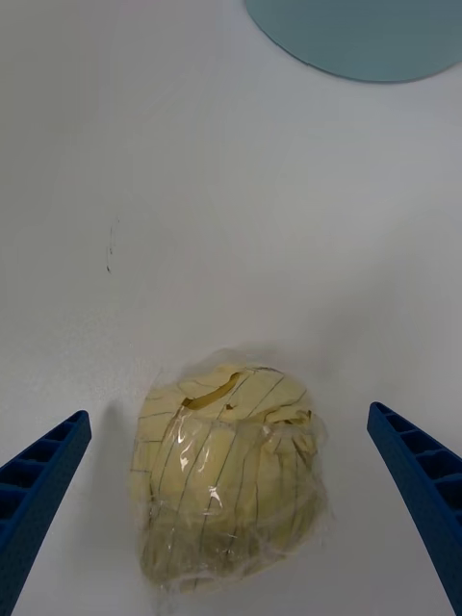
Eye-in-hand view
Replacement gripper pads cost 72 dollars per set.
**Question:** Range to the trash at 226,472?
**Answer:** I'd say 9.5 centimetres.

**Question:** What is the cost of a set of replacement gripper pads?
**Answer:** 72 dollars

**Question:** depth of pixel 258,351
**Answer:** Close to 16.2 centimetres.

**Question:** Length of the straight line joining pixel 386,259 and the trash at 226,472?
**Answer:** I get 12.6 centimetres.

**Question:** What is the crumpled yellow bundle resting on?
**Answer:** a plain white surface

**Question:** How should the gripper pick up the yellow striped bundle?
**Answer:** gently, from both sides

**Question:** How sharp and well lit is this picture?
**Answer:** The picture is a little soft, with dim, even light and a few shiny reflections.

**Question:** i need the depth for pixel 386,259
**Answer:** 17.4 centimetres.

